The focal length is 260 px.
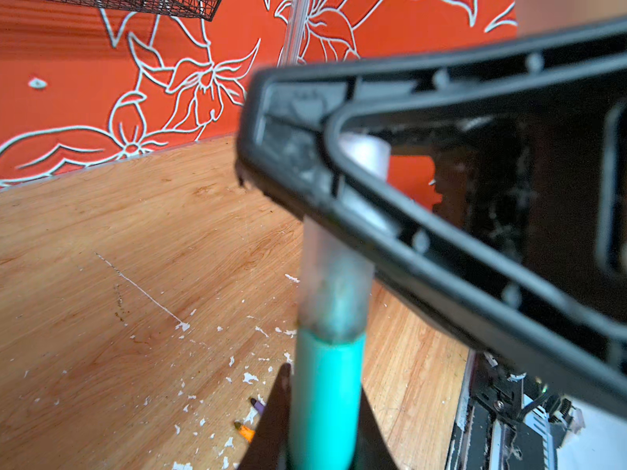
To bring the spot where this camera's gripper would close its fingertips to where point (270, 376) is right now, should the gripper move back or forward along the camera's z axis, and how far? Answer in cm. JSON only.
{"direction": "forward", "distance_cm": 24.3}

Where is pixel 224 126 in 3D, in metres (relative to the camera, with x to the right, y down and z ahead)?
(-0.250, -0.287, 0.731)

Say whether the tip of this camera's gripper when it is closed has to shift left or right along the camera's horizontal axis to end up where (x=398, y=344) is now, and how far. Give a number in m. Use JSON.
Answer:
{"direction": "right", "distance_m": 0.136}

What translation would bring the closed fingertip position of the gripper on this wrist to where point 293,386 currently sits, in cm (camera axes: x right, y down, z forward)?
(-0.2, -1.6, -3.6)

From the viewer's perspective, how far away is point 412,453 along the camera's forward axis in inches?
12.84

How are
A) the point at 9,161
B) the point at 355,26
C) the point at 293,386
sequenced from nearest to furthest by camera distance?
the point at 293,386
the point at 9,161
the point at 355,26

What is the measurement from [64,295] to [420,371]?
494mm

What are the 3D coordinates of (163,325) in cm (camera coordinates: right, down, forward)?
(-19.5, 10.9, 34.2)

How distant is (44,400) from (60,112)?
1.383 feet

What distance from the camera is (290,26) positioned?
28.33 inches

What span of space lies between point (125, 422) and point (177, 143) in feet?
1.836

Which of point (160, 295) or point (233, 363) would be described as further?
point (160, 295)

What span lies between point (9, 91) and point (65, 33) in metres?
0.114

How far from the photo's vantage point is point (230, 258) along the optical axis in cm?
44.2

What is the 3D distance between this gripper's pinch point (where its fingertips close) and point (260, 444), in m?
0.032

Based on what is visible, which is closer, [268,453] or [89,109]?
[268,453]

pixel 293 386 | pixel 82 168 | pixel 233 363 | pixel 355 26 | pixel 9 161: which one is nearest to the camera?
pixel 293 386

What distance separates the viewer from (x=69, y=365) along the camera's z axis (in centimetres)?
28.7

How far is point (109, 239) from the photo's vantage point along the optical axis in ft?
1.319

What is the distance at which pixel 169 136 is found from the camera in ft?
2.019

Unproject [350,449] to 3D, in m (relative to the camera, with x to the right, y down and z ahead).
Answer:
(0.008, 0.044, 0.060)

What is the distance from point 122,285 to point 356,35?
71.9cm

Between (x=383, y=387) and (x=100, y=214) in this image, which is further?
(x=100, y=214)

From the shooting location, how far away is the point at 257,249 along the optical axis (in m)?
0.471

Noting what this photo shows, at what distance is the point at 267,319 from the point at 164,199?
11.58 inches

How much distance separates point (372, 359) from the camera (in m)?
0.392

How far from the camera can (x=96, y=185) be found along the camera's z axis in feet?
1.531
